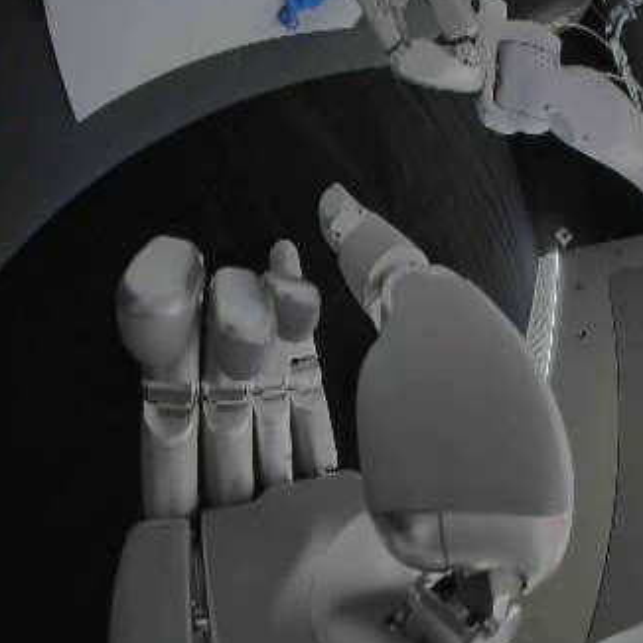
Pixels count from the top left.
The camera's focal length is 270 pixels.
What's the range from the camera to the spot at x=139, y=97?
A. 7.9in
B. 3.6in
A. 7.9in

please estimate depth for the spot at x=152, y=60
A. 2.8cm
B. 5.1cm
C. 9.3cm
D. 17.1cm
D. 17.1cm

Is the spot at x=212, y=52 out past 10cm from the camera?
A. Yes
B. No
A. Yes

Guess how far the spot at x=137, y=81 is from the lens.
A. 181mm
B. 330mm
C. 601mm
A. 181mm

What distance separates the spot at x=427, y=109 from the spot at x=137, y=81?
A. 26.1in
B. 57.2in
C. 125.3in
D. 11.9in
B. 57.2in

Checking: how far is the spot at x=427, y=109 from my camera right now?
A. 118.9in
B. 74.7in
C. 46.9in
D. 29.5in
C. 46.9in

